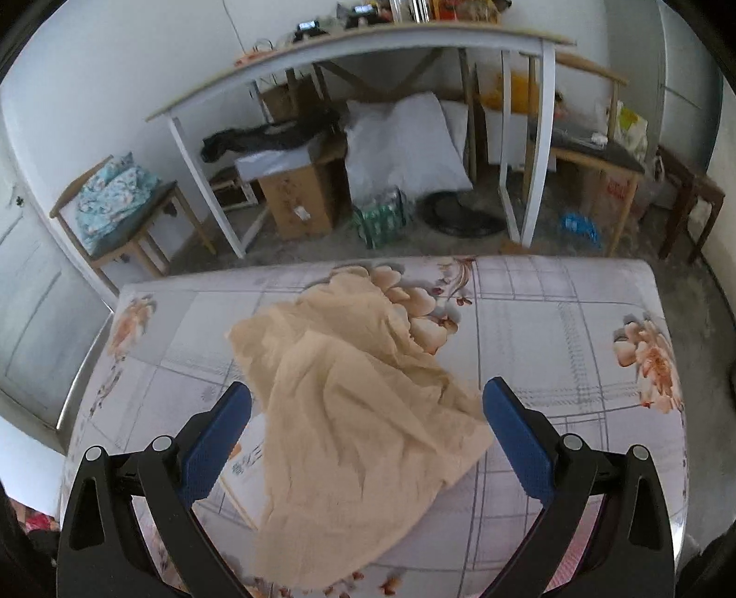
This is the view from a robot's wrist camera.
From where the camera stands, is the spot at x=351, y=388 or the spot at x=278, y=113 closer?
=> the spot at x=351, y=388
Is the spot at x=131, y=350 located more distant from the camera compared to the spot at x=279, y=240? Write 1 for yes and 0 for no.
=> 0
distance the spot at x=278, y=113 and the spot at x=131, y=350
Use metres.
=> 1.415 m
between the spot at x=343, y=444 and the spot at x=297, y=192 which is further from camera
=> the spot at x=297, y=192
depth from camera for the spot at x=379, y=434
Use metres.
=> 0.118 m
